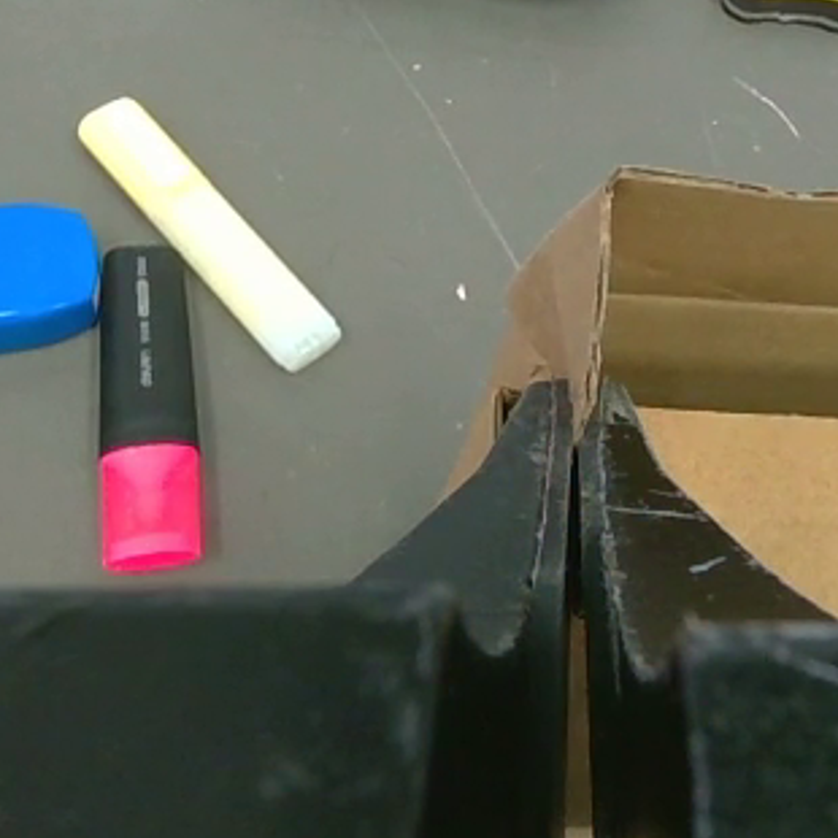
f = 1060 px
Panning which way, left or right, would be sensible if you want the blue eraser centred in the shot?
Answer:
Left.
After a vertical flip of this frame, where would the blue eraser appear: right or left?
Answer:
Left.
